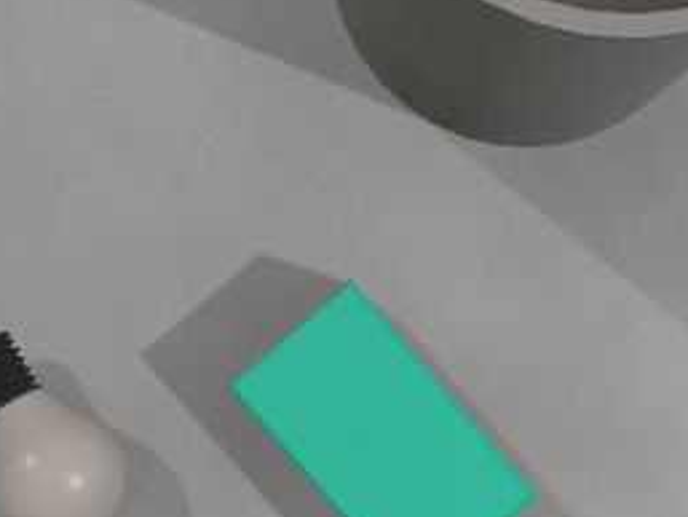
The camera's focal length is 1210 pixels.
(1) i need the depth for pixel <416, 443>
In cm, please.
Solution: Its depth is about 22 centimetres.
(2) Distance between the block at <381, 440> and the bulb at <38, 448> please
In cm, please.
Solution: Around 6 centimetres, point to point.
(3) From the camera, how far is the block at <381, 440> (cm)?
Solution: Roughly 22 centimetres.
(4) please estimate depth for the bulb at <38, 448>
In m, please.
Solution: 0.21 metres, roughly.
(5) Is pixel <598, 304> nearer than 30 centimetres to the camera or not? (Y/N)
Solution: Y
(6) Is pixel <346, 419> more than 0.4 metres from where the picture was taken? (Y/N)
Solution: N
